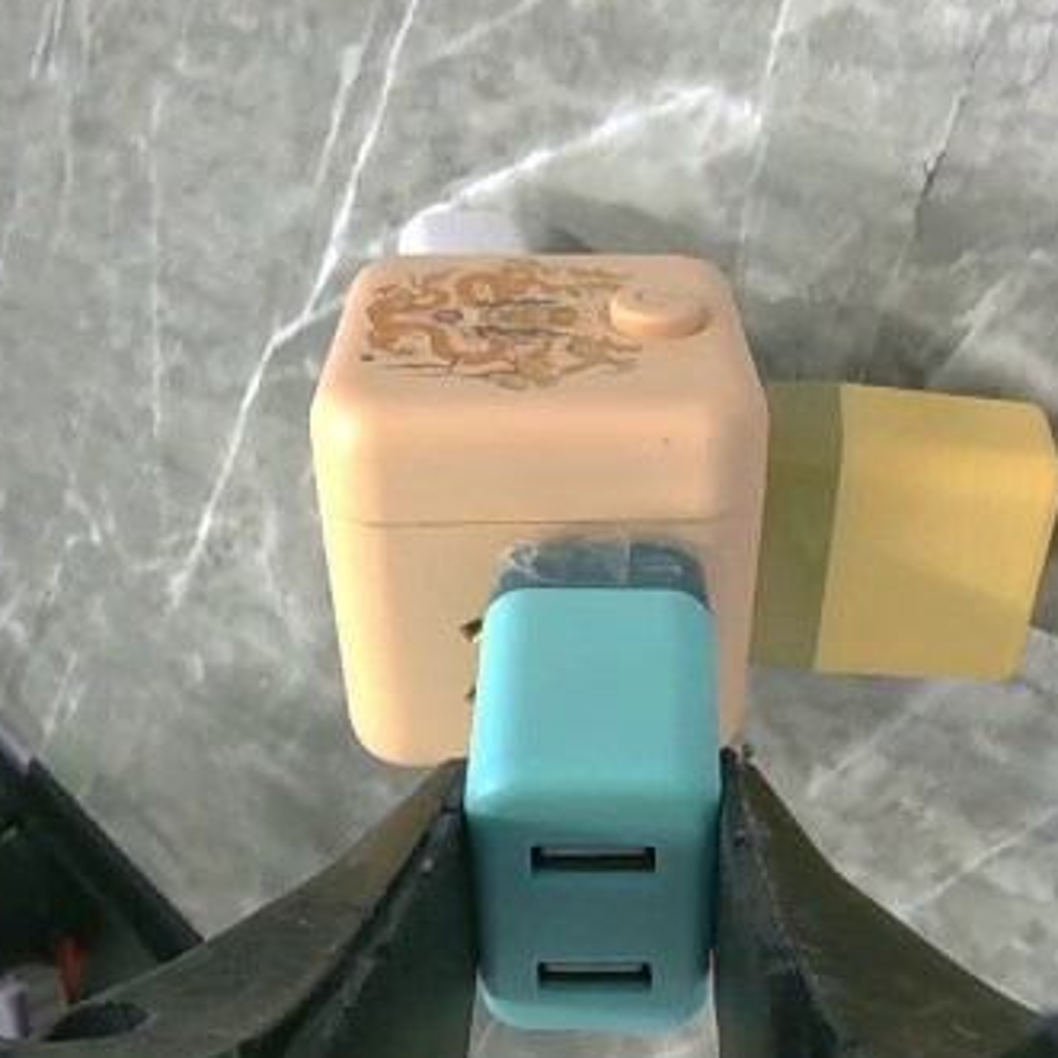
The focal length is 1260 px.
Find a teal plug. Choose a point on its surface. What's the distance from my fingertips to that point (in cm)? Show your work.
Where the fingertips would meet: at (595, 792), depth ≈ 14.9 cm
Teal plug: at (592, 752), depth ≈ 12.8 cm
Forward = object depth − fingertip depth = 12.8 − 14.9 = -2.1 cm
Right of the fingertips ≈ 0.0 cm
Down from the fingertips ≈ -0.7 cm
Total distance = √(forward² + right² + down²) = √((-2.1)² + 0.0² + (-0.7)²) = 2.2 cm
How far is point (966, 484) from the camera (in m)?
0.176
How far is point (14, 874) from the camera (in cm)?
46.7
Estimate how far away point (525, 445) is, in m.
0.148
